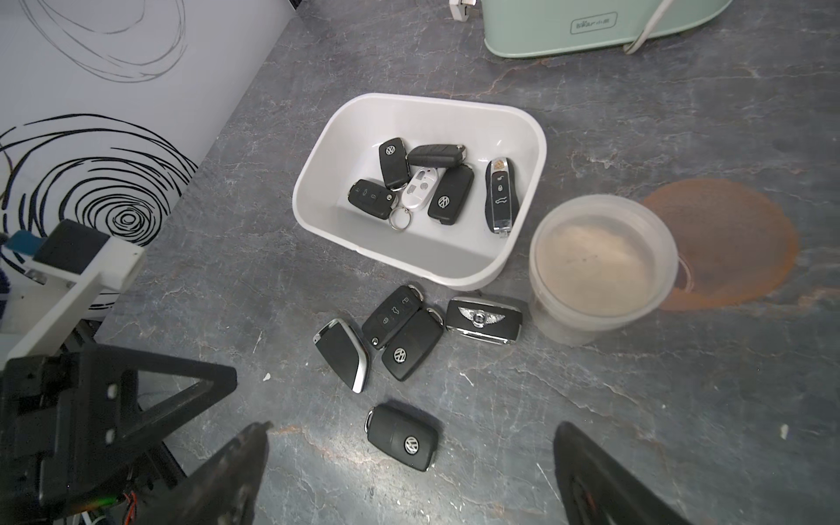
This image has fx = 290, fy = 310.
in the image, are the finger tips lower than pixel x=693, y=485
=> no
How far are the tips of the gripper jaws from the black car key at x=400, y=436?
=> 0.186 metres
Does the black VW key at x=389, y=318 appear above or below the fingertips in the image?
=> above
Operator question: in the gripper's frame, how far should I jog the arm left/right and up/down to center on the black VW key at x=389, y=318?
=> left 0.024 metres, down 0.091 metres
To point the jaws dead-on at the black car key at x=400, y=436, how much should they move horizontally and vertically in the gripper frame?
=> left 0.010 metres, down 0.154 metres
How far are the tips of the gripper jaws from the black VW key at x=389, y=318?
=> 0.201 metres
